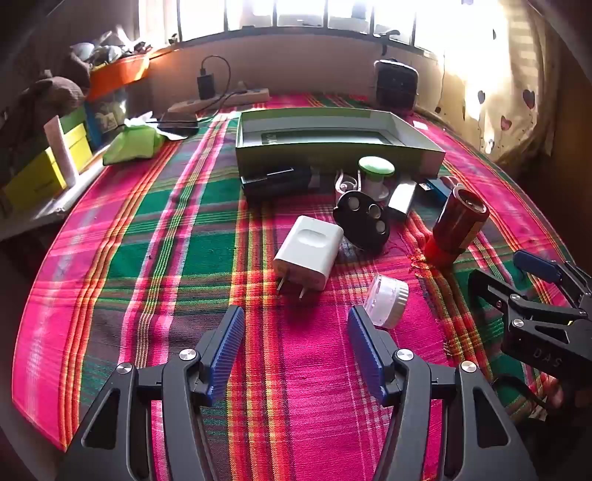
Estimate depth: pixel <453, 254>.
13.6 centimetres
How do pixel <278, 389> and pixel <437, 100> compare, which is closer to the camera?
Pixel <278, 389>
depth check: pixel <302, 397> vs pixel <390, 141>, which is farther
Pixel <390, 141>
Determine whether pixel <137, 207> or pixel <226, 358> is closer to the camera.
Pixel <226, 358>
